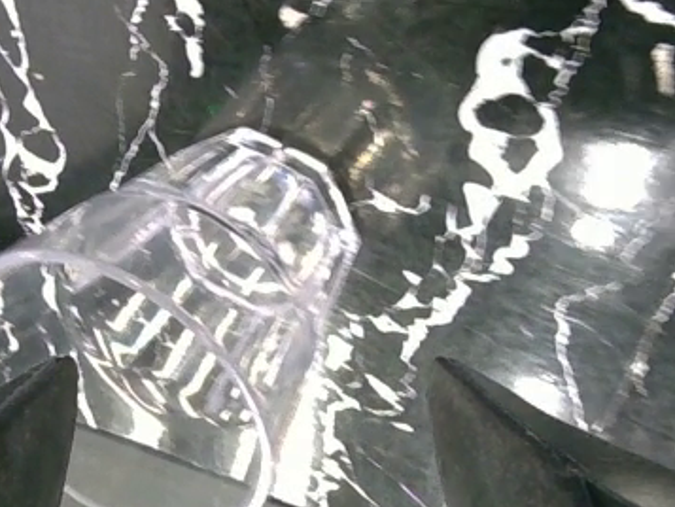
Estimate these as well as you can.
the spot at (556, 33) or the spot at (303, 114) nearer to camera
the spot at (556, 33)
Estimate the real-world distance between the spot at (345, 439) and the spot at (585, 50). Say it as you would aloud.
sixteen centimetres
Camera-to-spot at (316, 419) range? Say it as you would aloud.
twenty-seven centimetres
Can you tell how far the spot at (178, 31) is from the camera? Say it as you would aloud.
twenty-one centimetres
